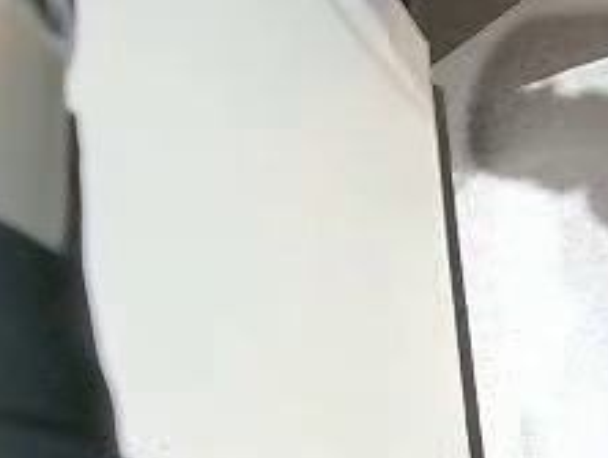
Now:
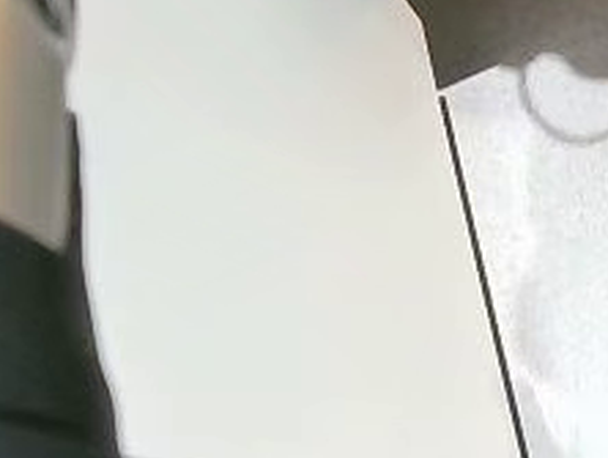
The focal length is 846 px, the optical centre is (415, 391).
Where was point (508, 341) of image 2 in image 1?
[479, 360]
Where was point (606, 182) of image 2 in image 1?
[592, 217]
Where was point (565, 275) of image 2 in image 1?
[542, 305]
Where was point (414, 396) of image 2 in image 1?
[363, 407]
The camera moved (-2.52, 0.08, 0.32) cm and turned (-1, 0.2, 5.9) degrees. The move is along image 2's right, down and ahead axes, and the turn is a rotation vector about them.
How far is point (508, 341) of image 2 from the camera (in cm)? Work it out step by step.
Same point in image 1: (479, 360)
Lens distortion: small
With the camera's turn undone = (479, 360) rotated by (1, -0.2, -5.9) degrees = (472, 339)
Parallax in x = 472 - 508 = -36 px
Pixels from centre = 472 - 415 = 57 px
Depth = (focal length * move right - pixels from centre * move ahead) / parallax = (846 * (-2.52) - 57 * 0.32) / (-36) = (-2131.92 - 18.24) / (-36) = -2150.16 / (-36) = 59.7 cm
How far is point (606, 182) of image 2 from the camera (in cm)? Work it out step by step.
Same point in image 1: (592, 217)
Lens distortion: small
With the camera's turn undone = (592, 217) rotated by (1, -0.2, -5.9) degrees = (570, 184)
Parallax in x = 570 - 606 = -36 px
Pixels from centre = 570 - 415 = 155 px
Depth = (focal length * move right - pixels from centre * move ahead) / parallax = (846 * (-2.52) - 155 * 0.32) / (-36) = (-2131.92 - 49.6) / (-36) = -2181.52 / (-36) = 60.6 cm
